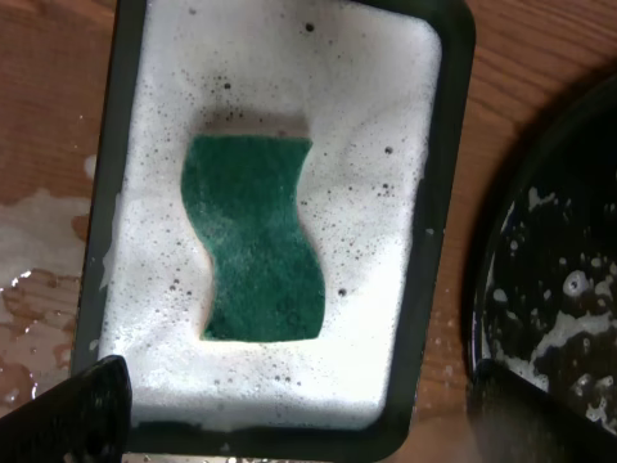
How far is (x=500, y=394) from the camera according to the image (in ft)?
0.270

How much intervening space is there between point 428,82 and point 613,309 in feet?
0.688

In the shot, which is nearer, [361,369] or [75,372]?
[75,372]

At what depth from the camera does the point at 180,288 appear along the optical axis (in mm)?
238

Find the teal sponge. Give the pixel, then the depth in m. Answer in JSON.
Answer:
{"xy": [255, 238], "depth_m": 0.228}

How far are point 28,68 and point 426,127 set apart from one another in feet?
0.764

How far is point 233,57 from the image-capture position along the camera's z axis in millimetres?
236

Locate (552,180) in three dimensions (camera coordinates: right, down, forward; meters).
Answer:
(0.163, -0.034, 0.282)

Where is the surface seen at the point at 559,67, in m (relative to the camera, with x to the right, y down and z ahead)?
(0.172, -0.113, 0.288)

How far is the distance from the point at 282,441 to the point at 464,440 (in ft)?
0.448

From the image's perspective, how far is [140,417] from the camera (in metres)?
0.235

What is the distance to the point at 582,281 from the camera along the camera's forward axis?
293 millimetres

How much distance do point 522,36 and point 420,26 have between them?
3.10 inches

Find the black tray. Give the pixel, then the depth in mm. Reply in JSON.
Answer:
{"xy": [427, 232], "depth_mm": 261}

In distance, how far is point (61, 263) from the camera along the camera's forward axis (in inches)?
9.30

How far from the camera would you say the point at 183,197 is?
220 millimetres

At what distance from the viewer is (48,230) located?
234mm
